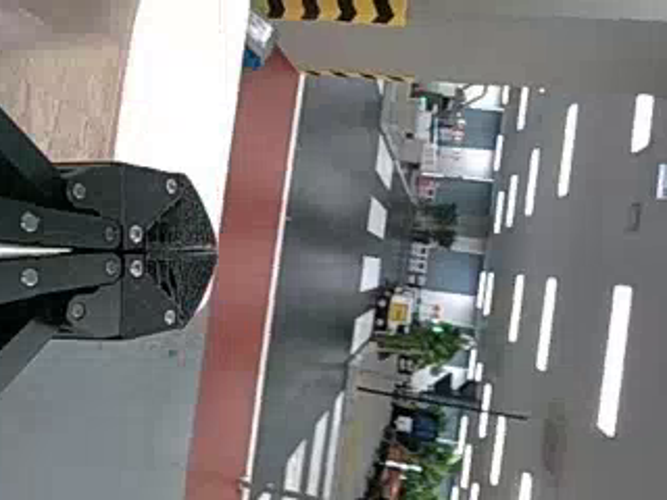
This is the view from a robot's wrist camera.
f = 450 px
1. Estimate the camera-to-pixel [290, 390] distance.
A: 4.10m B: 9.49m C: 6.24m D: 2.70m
A
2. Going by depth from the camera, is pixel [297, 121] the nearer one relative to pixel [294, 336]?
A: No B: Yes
B
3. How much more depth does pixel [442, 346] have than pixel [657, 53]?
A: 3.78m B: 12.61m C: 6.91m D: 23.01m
C
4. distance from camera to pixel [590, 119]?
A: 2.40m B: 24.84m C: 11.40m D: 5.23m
D
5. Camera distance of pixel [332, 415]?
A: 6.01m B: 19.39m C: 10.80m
A
